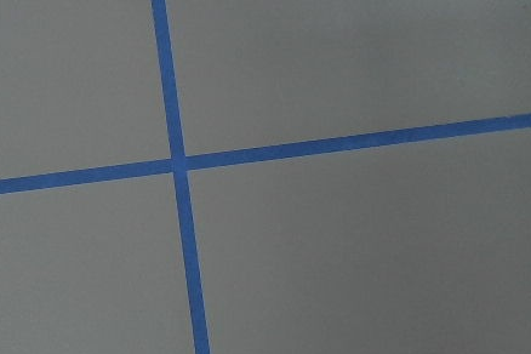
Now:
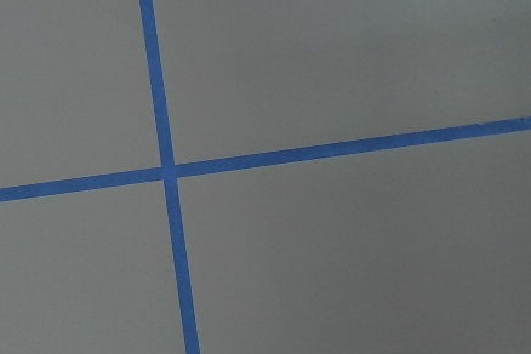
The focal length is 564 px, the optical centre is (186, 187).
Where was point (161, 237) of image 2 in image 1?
[171, 232]
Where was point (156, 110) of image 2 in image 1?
[167, 99]
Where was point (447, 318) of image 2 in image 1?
[468, 319]
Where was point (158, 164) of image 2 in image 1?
[167, 155]
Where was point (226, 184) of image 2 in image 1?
[239, 178]
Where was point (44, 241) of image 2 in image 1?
[47, 236]
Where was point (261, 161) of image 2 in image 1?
[276, 154]
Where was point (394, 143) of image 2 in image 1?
[416, 136]
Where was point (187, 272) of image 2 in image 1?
[197, 269]
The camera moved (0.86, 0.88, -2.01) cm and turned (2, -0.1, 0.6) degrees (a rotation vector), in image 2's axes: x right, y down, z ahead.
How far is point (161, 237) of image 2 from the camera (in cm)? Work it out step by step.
Match in image 1: (171, 232)
Lens distortion: small
Without the rotation = (171, 232) rotated by (-2, 0.1, -0.6) degrees = (173, 252)
Shift in y = 252 - 237 = 15 px
Pixels from centre = 252 - 187 = 65 px
Depth = (focal length · move down - pixels from centre · move ahead) / shift = (564 · 0.88 - 65 · (-2.01)) / 15 = (496.32 - (-130.65)) / 15 = 626.97 / 15 = 41.8 cm
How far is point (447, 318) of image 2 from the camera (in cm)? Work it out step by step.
Match in image 1: (468, 319)
Lens distortion: small
Without the rotation = (468, 319) rotated by (-2, 0.1, -0.6) degrees = (473, 337)
Shift in x = 473 - 447 = 26 px
Pixels from centre = 473 - 186 = 287 px
Depth = (focal length · move right - pixels from centre · move ahead) / shift = (564 · 0.86 - 287 · (-2.01)) / 26 = (485.04 - (-576.87)) / 26 = 1061.91 / 26 = 40.8 cm
